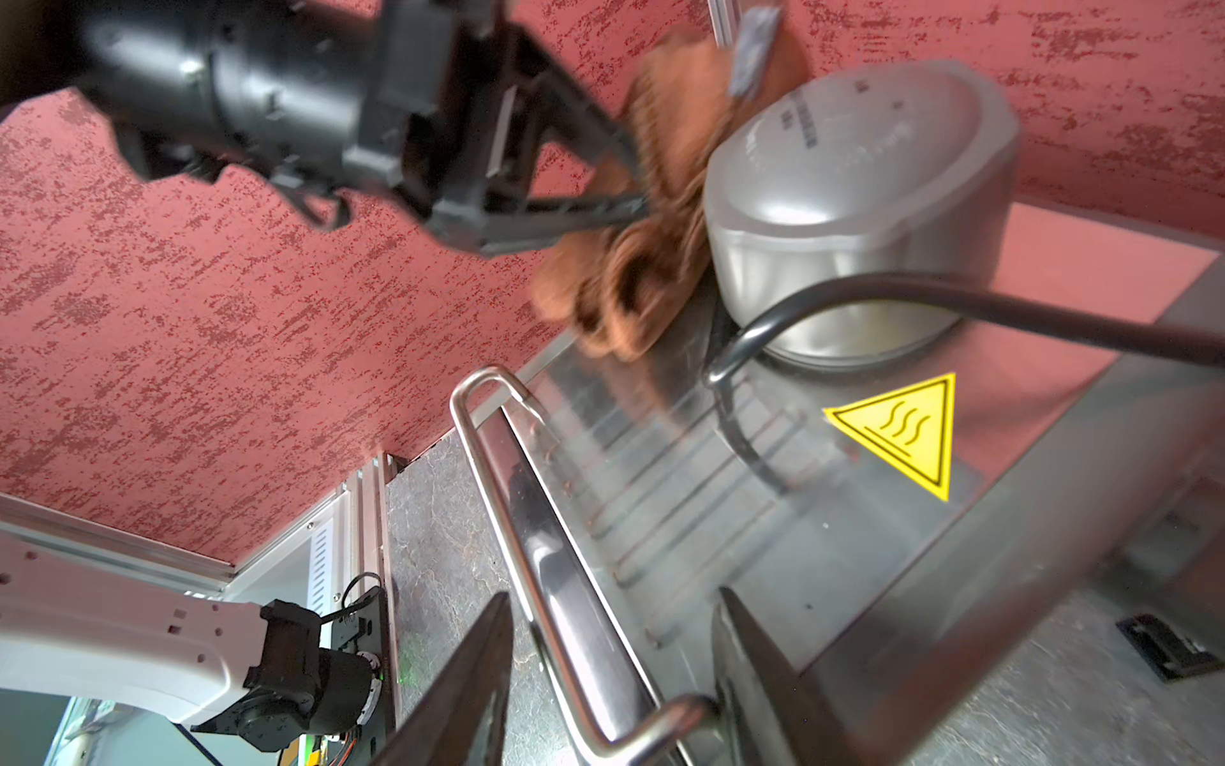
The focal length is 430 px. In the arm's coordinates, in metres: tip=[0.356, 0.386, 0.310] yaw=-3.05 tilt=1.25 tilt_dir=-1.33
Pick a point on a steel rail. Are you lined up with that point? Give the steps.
Steel rail: at (504, 521)
Where the gripper would land, going straight down: (635, 640)
Error right in the picture ≈ -0.034 m
Error up in the picture ≈ 0.029 m
Picture right, in the arm's axes = (cos(yaw), sin(yaw)) = (cos(-3.05), sin(-3.05)) = (-0.996, -0.091)
Picture up, in the arm's axes = (-sin(yaw), cos(yaw)) = (0.091, -0.996)
Move = error right · picture right + error up · picture up = -0.034 · (-0.996, -0.091) + 0.029 · (0.091, -0.996) = (0.037, -0.026) m
Goal = tip + move = (0.356, 0.386) + (0.037, -0.026) = (0.393, 0.360) m
Length of the move = √(0.037² + (-0.026)²) = 0.045 m
Lined up (within 0.02 m)? 0.045 ≥ 0.02, so no
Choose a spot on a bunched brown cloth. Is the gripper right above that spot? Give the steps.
Bunched brown cloth: at (635, 264)
Where the gripper would land, going straight down: (635, 640)
Error right in the picture ≈ 0.015 m
Error up in the picture ≈ 0.114 m
Picture right, in the arm's axes = (cos(yaw), sin(yaw)) = (cos(-3.05), sin(-3.05)) = (-0.996, -0.091)
Picture up, in the arm's axes = (-sin(yaw), cos(yaw)) = (0.091, -0.996)
Move = error right · picture right + error up · picture up = 0.015 · (-0.996, -0.091) + 0.114 · (0.091, -0.996) = (-0.005, -0.115) m
Goal = tip + move = (0.356, 0.386) + (-0.005, -0.115) = (0.351, 0.271) m
Length of the move = √((-0.005)² + (-0.115)²) = 0.115 m
Lined up (within 0.02 m)? 0.115 ≥ 0.02, so no
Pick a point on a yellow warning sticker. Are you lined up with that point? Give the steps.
Yellow warning sticker: at (907, 430)
Where the gripper would land, going straight down: (635, 640)
Error right in the picture ≈ 0.076 m
Error up in the picture ≈ 0.037 m
Picture right, in the arm's axes = (cos(yaw), sin(yaw)) = (cos(-3.05), sin(-3.05)) = (-0.996, -0.091)
Picture up, in the arm's axes = (-sin(yaw), cos(yaw)) = (0.091, -0.996)
Move = error right · picture right + error up · picture up = 0.076 · (-0.996, -0.091) + 0.037 · (0.091, -0.996) = (-0.072, -0.044) m
Goal = tip + move = (0.356, 0.386) + (-0.072, -0.044) = (0.284, 0.342) m
Length of the move = √((-0.072)² + (-0.044)²) = 0.084 m
Lined up (within 0.02 m)? 0.084 ≥ 0.02, so no
